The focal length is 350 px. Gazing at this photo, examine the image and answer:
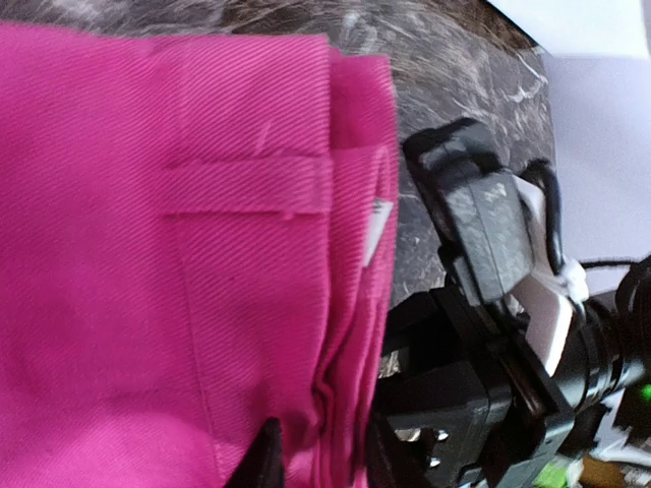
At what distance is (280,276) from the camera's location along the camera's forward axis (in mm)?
89

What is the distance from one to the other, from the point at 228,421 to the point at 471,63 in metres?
0.299

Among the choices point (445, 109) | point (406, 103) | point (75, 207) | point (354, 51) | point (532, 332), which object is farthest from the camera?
point (445, 109)

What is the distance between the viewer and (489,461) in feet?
0.346

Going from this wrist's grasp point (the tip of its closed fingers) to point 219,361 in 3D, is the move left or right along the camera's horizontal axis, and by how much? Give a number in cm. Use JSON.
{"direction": "left", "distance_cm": 3.2}

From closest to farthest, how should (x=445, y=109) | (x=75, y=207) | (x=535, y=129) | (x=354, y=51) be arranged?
(x=75, y=207), (x=354, y=51), (x=445, y=109), (x=535, y=129)

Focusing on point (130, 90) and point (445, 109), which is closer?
point (130, 90)

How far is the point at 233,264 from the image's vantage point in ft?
0.299

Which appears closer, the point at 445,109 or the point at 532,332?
the point at 532,332

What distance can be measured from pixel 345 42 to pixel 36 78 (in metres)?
0.150

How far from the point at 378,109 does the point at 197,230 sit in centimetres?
5.9

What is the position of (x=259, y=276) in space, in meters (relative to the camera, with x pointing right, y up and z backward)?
(-0.015, -0.008, -0.090)

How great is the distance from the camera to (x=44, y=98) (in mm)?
73

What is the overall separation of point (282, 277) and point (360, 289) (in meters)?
0.021

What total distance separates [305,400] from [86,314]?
0.071 meters

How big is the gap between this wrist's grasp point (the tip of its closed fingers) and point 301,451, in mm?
11

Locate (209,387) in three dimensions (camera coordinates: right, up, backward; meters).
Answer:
(-0.033, -0.044, -0.099)

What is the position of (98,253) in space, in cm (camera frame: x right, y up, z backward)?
(-6.4, -0.2, -8.9)

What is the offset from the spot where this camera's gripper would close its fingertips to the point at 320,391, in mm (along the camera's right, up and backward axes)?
(-1, 13, 0)

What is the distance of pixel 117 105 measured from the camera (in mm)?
84

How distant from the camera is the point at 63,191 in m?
0.081

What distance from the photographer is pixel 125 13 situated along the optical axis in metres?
0.102

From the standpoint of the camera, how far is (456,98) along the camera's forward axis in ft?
0.766

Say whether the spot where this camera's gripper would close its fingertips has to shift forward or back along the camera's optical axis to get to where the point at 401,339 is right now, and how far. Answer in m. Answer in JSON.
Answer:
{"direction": "forward", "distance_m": 0.050}

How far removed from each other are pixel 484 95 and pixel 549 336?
9.32 inches

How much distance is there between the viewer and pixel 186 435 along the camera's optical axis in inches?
4.02

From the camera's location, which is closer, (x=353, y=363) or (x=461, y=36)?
(x=353, y=363)
